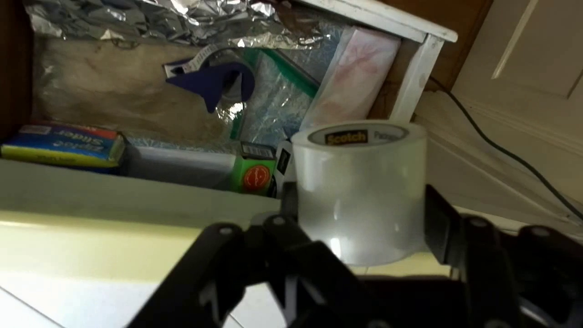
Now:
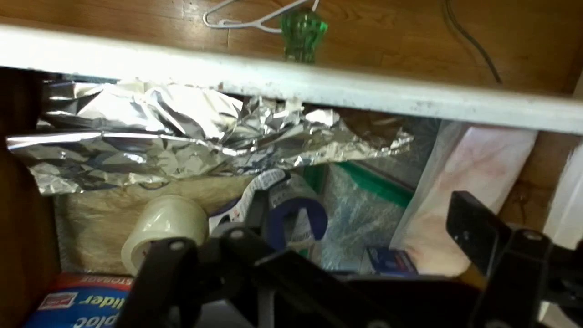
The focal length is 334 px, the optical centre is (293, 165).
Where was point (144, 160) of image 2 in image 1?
[123, 18]
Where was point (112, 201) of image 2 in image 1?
[87, 52]
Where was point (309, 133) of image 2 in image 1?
[251, 20]
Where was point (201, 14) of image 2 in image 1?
out of view
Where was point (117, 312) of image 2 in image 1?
[87, 143]
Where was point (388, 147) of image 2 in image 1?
[305, 41]
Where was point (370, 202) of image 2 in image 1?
[288, 90]
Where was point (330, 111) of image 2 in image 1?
[269, 5]
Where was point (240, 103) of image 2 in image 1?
out of view
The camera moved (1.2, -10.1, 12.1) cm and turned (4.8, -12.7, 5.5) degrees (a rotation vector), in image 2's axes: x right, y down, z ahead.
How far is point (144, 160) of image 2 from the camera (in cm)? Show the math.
Match in image 1: (123, 18)
Lens distortion: small
With the camera's turn undone = (123, 18) rotated by (-4.8, 12.7, -5.5) degrees = (201, 72)
Parallax in y = 72 − 160 = -88 px
Pixels from centre = 72 − 165 = -93 px
Depth = (focal length × move down − pixels from centre × move ahead) ÷ parallax = (334 × (-10.1) − (-93) × 12.1) ÷ (-88) = (-3373.4 − (-1125.3)) ÷ (-88) = -2248.1 ÷ (-88) = 25.5 cm
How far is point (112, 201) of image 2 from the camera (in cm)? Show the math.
Match in image 1: (87, 52)
Lens distortion: small
With the camera's turn undone = (87, 52) rotated by (-4.8, 12.7, -5.5) degrees = (174, 107)
Parallax in y = 107 − 201 = -94 px
Pixels from centre = 107 − 165 = -58 px
Depth = (focal length × move down − pixels from centre × move ahead) ÷ parallax = (334 × (-10.1) − (-58) × 12.1) ÷ (-94) = (-3373.4 − (-701.8)) ÷ (-94) = -2671.6 ÷ (-94) = 28.4 cm
